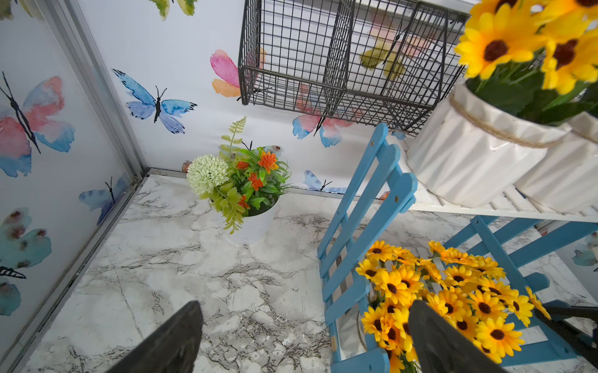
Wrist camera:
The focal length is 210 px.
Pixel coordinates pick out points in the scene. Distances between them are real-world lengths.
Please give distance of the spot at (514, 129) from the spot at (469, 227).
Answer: 33.3 centimeters.
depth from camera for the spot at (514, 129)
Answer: 14.4 centimeters.
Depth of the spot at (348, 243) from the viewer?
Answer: 31.7 centimeters.
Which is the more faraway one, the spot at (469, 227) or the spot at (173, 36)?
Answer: The spot at (469, 227).
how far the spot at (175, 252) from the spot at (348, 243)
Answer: 32.0 centimeters.
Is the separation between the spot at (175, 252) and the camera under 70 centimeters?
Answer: Yes.
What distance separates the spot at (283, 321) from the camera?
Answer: 35.6 centimeters.
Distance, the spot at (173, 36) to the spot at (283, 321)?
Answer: 48.2 centimeters.
